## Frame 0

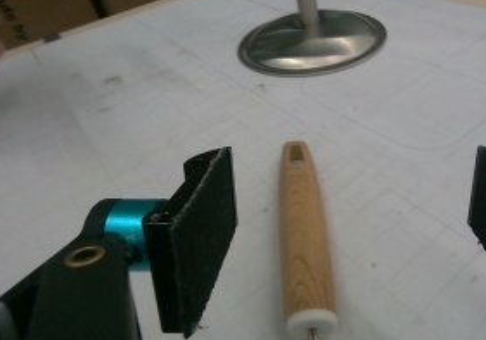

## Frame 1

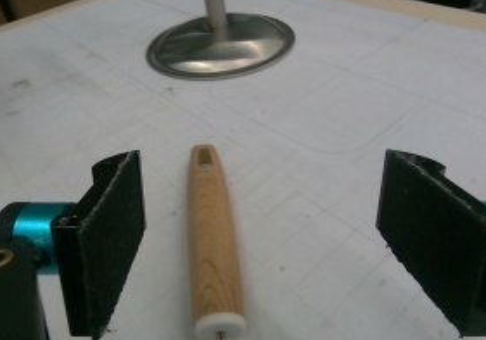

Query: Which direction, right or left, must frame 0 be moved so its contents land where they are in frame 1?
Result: left
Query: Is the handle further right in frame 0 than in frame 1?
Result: yes
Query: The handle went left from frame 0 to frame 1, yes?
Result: yes
